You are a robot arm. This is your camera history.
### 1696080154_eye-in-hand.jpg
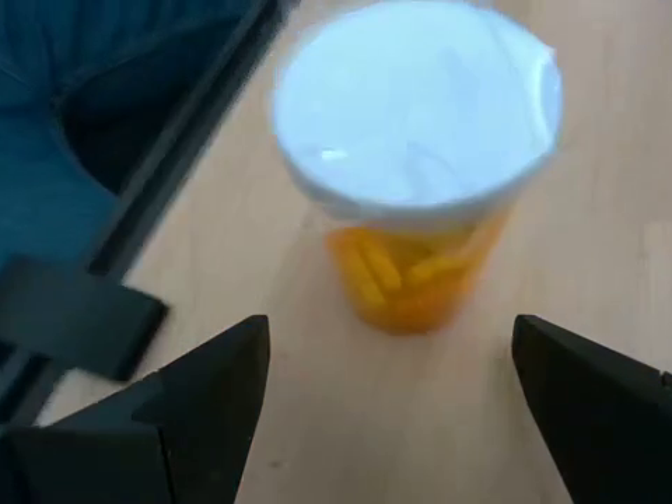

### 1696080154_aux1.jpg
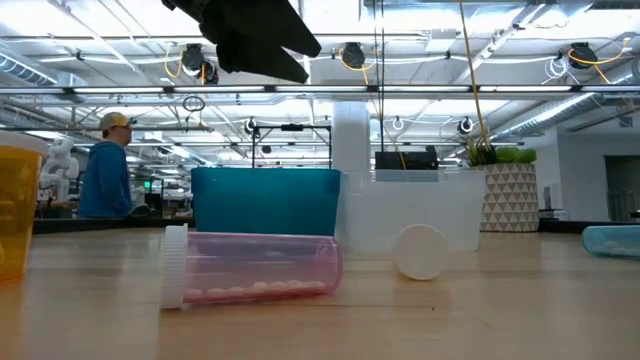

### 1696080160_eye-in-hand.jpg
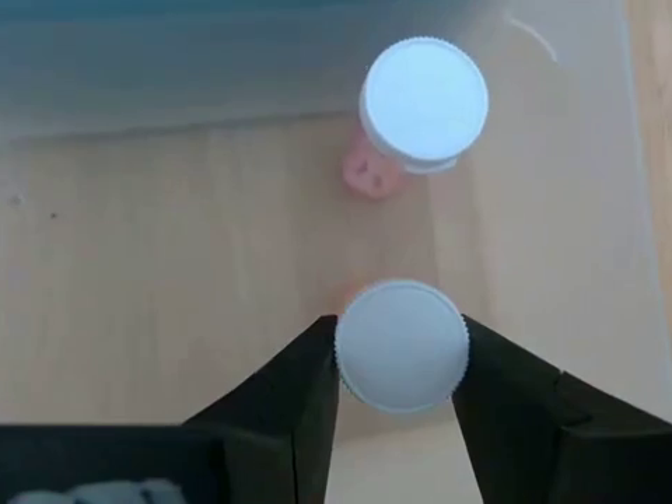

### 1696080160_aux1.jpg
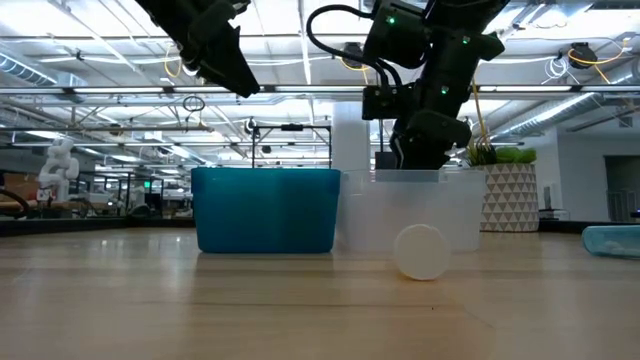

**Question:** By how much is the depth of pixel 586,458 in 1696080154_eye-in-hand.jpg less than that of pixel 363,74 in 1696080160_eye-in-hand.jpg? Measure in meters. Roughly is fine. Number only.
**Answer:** 0.08

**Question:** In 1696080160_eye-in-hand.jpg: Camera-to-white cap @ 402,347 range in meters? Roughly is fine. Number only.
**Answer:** 0.09

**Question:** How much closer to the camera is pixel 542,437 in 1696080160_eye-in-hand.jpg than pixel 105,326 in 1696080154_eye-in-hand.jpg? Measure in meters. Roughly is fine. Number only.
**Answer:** 0.06

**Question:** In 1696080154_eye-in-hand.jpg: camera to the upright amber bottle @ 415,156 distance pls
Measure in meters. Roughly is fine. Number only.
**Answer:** 0.07

